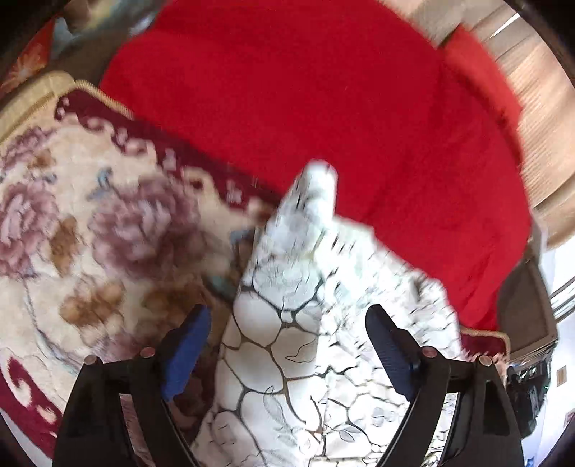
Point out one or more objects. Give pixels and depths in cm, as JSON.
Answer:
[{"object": "large red cloth", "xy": [306, 108], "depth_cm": 30.8}]

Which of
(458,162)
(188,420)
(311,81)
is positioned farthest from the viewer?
(458,162)

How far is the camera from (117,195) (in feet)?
0.595

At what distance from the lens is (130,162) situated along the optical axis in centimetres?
20.9

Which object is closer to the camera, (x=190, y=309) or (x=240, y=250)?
(x=190, y=309)

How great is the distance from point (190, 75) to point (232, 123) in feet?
0.429

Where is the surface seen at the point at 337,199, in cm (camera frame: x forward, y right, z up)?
(35.8, 8.5, 7.9)

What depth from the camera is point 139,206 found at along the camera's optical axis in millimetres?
190

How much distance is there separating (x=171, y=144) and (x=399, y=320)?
0.432 metres

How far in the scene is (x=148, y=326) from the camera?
143 millimetres

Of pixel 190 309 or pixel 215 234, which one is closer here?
pixel 190 309

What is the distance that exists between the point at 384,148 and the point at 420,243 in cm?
21.0

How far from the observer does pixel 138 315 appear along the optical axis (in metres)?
0.143

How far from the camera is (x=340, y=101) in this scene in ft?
1.010

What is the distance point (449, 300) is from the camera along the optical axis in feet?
1.512

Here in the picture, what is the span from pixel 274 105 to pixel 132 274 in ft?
1.025

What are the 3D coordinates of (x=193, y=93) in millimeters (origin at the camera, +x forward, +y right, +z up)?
(274, -155, 253)

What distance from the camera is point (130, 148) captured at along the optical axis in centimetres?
21.8
